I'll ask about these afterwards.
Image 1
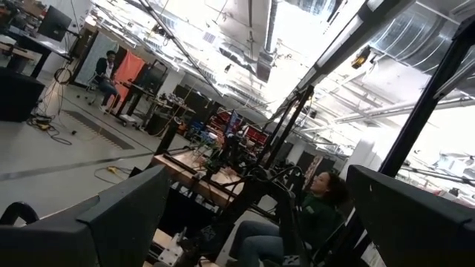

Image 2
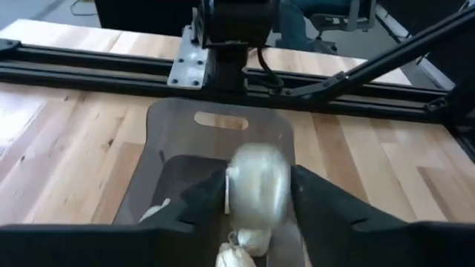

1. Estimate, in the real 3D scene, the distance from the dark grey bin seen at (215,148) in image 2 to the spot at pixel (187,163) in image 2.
0.04 m.
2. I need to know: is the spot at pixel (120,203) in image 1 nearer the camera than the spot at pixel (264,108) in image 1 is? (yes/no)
Yes.
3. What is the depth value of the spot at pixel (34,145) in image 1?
2.80 m.
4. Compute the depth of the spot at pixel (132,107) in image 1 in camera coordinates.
5.43 m.
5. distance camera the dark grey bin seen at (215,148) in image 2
0.30 m.
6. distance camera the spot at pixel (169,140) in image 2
0.29 m.
